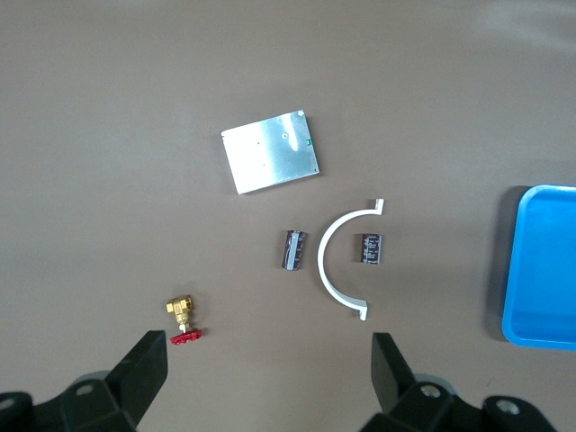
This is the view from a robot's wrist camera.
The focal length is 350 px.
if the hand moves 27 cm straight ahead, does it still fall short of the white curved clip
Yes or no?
yes
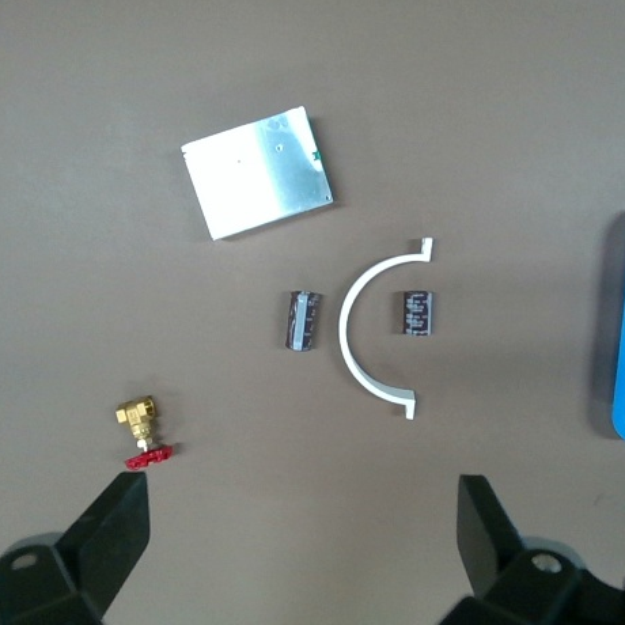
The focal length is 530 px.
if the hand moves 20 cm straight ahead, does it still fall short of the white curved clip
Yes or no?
yes
